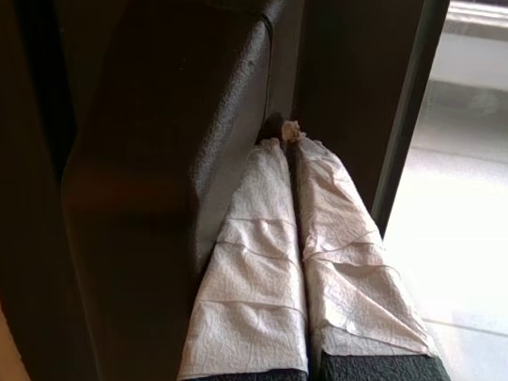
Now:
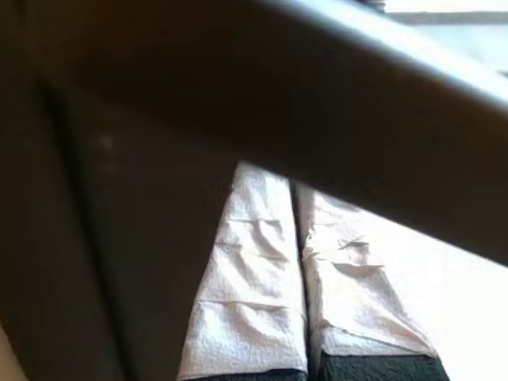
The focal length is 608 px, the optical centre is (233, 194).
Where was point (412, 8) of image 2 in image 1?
[487, 20]
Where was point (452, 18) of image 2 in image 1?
out of view
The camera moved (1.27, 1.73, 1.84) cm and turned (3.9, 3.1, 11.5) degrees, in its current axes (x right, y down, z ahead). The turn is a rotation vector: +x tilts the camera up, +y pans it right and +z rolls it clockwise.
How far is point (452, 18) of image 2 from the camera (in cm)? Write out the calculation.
Match in image 1: out of view, so can't triangulate
Depth by eye ~ 173.3 cm
